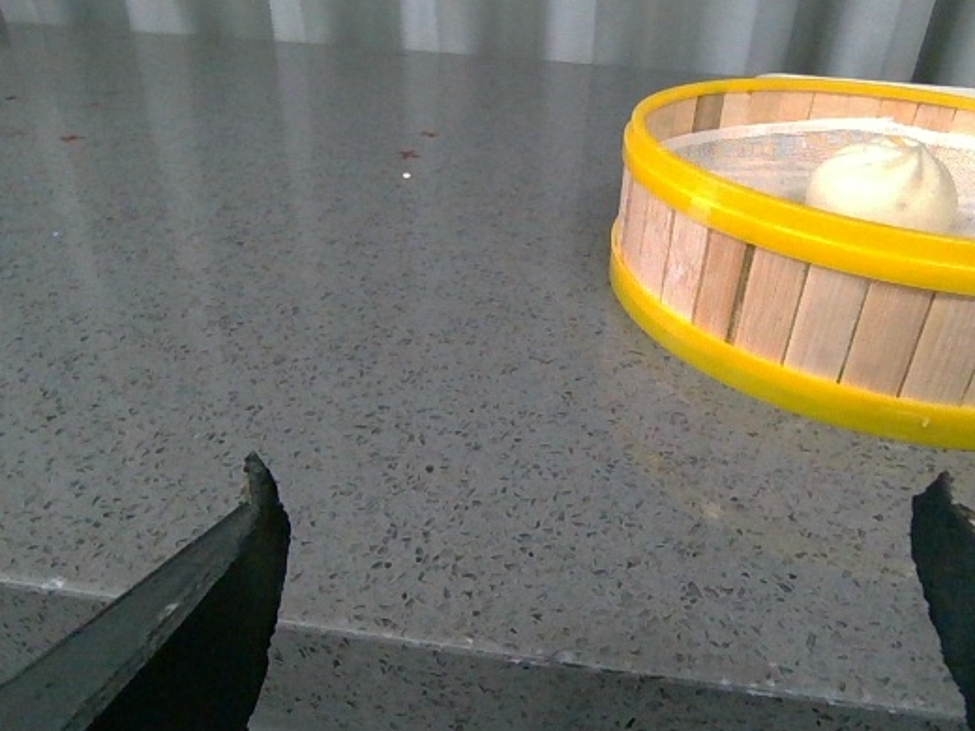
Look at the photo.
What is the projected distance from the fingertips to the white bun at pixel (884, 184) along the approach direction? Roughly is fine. 20 cm
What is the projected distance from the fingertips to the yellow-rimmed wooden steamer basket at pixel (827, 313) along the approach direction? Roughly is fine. 13 cm
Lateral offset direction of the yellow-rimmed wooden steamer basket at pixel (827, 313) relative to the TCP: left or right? Right
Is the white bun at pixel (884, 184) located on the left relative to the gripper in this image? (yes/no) No
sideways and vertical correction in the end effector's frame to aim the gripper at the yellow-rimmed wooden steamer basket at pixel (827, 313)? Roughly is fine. Right 8 cm; down 3 cm
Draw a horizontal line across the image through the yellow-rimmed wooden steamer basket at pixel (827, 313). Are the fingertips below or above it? Below
